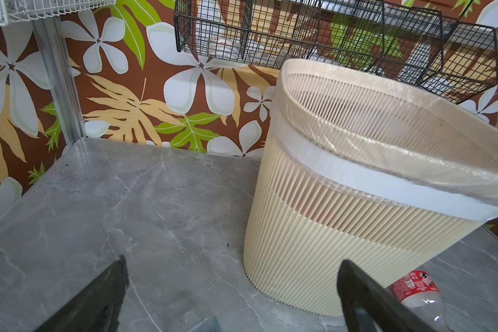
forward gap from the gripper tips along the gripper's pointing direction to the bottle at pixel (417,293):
5.8 inches
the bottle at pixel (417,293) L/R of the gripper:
right
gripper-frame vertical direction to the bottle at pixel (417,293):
down
